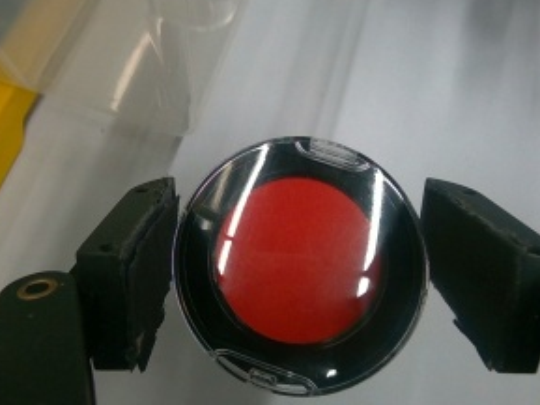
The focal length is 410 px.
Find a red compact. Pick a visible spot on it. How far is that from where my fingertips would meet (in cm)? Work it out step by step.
Where the fingertips would meet: pixel (298, 208), depth ≈ 11.4 cm
Red compact: pixel (299, 275), depth ≈ 8.5 cm
Forward = object depth − fingertip depth = 8.5 − 11.4 = -2.9 cm
Right of the fingertips ≈ -0.2 cm
Down from the fingertips ≈ 1.2 cm
Total distance = √(forward² + right² + down²) = √((-2.9)² + (-0.2)² + 1.2²) = 3.1 cm
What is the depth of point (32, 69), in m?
0.146
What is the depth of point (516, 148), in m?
0.193
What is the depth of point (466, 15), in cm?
22.0
